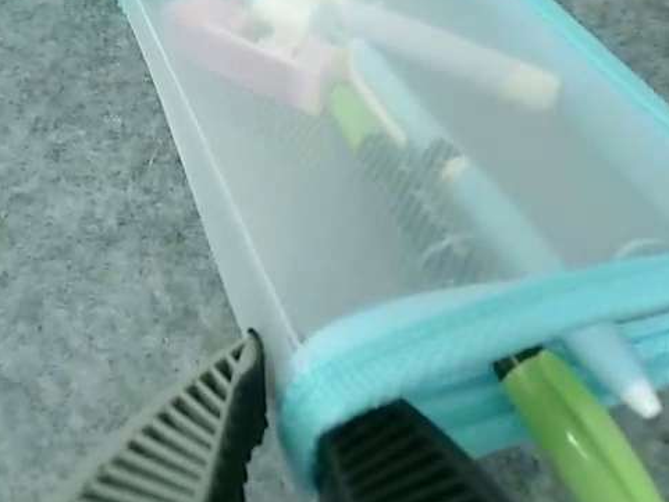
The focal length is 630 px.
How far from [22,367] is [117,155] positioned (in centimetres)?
7.1

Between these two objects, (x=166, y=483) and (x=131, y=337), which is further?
(x=131, y=337)

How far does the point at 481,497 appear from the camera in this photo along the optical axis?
0.081 metres

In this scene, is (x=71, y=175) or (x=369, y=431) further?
(x=71, y=175)

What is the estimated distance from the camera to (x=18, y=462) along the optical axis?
0.570 ft

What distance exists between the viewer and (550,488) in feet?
0.536

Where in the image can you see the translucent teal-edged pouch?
(454,188)

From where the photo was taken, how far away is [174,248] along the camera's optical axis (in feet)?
0.632

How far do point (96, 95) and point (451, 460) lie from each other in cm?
17.4

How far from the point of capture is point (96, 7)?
21.9 centimetres

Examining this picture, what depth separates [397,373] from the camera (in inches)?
3.93

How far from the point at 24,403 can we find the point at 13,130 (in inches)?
3.49

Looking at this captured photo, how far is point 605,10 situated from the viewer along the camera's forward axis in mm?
220

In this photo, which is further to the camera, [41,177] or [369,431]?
[41,177]

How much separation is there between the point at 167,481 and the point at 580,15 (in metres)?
0.206

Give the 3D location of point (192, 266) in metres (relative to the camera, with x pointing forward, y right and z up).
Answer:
(0.190, -0.043, -0.005)

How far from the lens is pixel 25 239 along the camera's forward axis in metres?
0.195

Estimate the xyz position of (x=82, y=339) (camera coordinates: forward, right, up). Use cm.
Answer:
(18.4, -7.4, -2.6)
